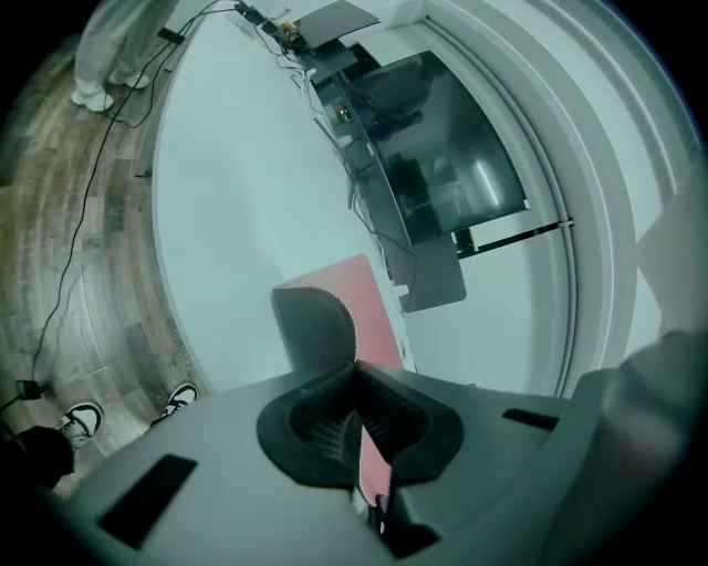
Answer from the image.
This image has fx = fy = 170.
Along the viewing direction, how far away is the surface at (261, 179) (cm)? No need to be exact. ~17 centimeters
What's the difference between how far the surface at (334, 136) is and how far the pink sheet located at (372, 321) is from the camera (cm)? No need to be exact. ~17 centimeters
Of the surface at (353, 236) and the surface at (278, 208), which sits deeper in the scene? the surface at (353, 236)
The surface at (415, 206) or the surface at (235, 232), farther from camera? the surface at (415, 206)
Less than 20 centimeters from the camera: is that where the surface at (225, 303) is? Answer yes or no. yes
